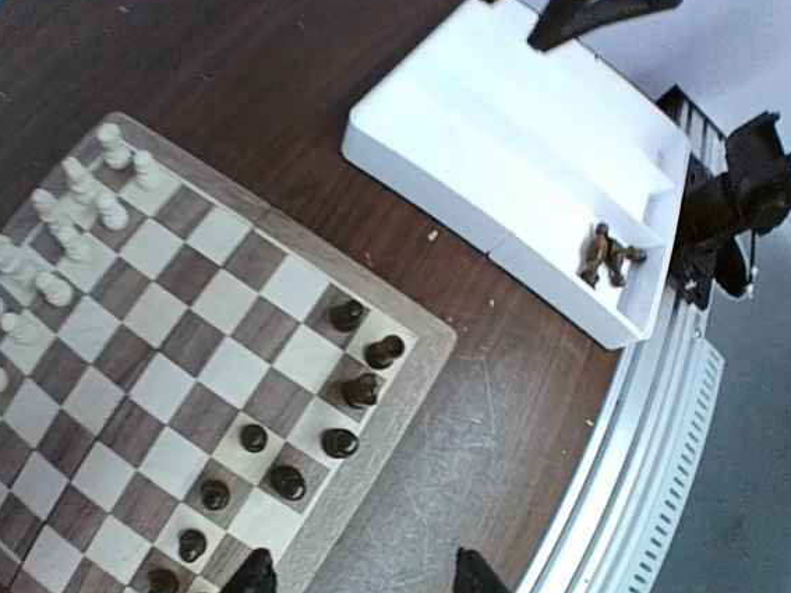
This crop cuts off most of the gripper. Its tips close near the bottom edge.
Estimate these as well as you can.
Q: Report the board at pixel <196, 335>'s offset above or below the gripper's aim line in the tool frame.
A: Down 2.2 cm.
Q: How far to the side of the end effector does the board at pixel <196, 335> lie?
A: Left 9.6 cm.
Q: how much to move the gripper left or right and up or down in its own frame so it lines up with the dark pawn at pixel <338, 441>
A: Left 1.5 cm, down 7.1 cm.
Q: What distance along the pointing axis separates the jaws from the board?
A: 16.6 cm.
